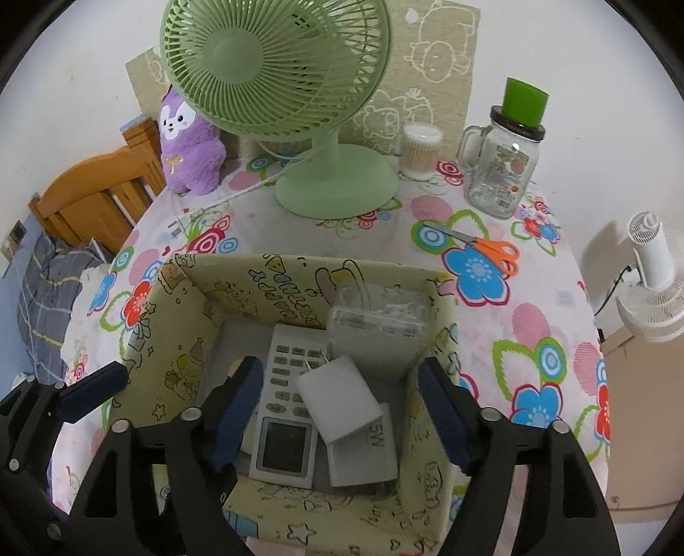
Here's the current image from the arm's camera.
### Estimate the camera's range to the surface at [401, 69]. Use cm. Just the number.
27.1

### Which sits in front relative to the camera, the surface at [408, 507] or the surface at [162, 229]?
surface at [408, 507]

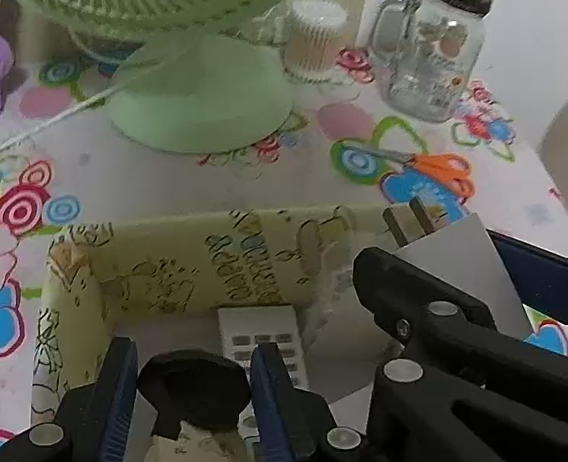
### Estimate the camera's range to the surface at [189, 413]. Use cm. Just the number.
11.3

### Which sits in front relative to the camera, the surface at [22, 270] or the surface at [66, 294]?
surface at [66, 294]

